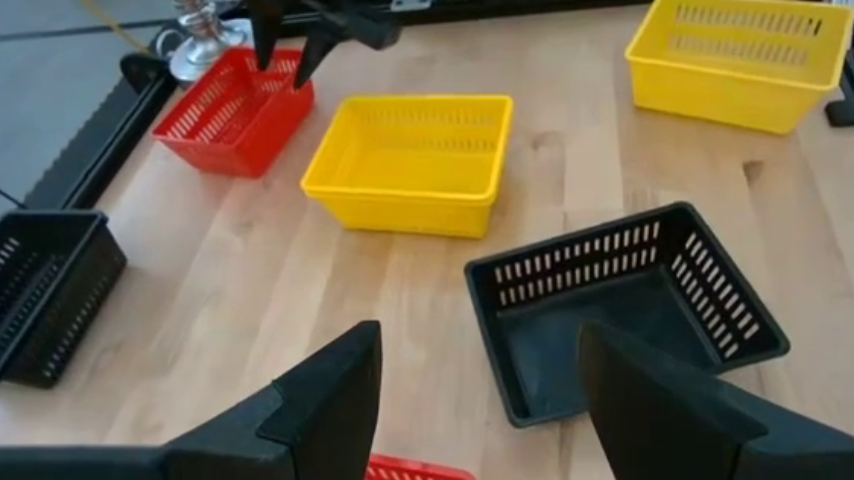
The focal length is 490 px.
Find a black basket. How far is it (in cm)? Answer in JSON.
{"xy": [29, 287], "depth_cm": 45.5}
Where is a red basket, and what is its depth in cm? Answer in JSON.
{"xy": [236, 117], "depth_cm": 56.2}
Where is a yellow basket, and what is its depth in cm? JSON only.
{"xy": [736, 58], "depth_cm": 46.3}
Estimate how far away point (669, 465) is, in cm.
7.1
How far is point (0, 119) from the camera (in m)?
2.428
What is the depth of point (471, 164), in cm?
44.4
